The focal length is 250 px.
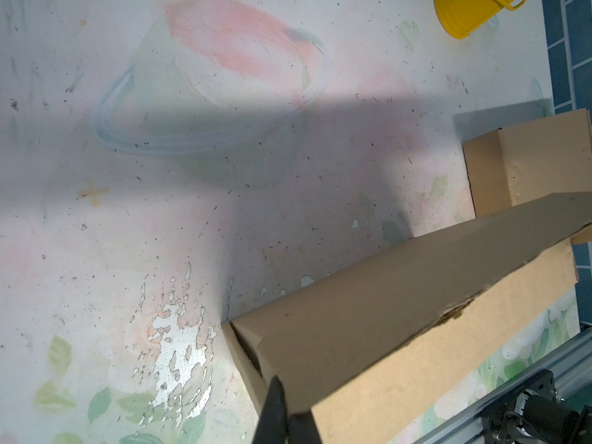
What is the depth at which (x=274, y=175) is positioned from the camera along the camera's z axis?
0.30 metres

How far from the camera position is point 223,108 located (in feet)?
0.92

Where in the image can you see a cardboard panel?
[380,307]

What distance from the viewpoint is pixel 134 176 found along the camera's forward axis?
237 mm

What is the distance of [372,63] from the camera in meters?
0.37

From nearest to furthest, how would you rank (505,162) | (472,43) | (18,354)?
1. (18,354)
2. (505,162)
3. (472,43)

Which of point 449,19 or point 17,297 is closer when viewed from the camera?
point 17,297

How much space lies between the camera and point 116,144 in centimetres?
23.4

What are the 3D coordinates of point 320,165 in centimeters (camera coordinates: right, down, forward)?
(2.9, -6.5, 32.3)

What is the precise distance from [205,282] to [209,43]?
240 mm

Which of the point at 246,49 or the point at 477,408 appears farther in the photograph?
the point at 477,408

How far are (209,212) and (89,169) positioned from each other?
0.11 m

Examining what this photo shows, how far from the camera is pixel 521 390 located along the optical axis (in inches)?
17.47

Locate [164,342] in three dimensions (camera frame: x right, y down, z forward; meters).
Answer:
(-0.131, 0.111, 0.233)

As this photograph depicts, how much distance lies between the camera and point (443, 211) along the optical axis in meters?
0.41

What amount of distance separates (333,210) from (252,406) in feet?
0.77

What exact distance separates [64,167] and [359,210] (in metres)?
0.32

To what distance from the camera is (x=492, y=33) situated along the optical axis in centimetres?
49.6
